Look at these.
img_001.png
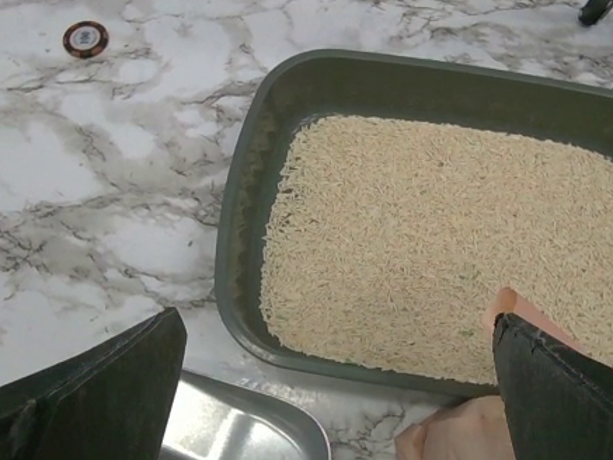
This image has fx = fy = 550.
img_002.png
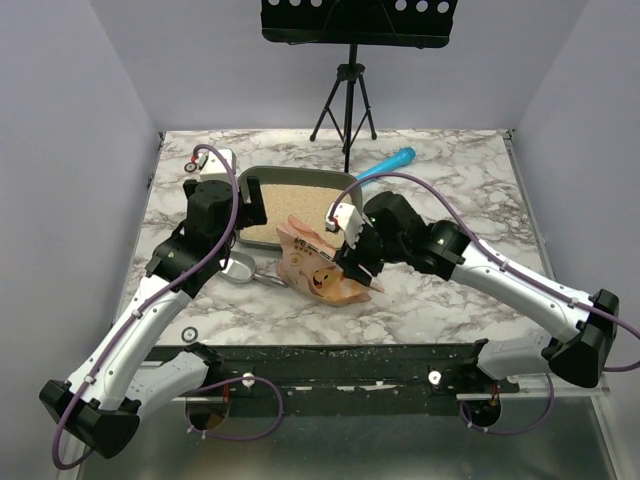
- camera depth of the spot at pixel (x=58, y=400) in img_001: 3.6 inches
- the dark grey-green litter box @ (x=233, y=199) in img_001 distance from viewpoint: 15.7 inches
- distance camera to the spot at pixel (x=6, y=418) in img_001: 3.2 inches
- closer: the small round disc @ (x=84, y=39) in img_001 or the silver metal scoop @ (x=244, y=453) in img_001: The silver metal scoop
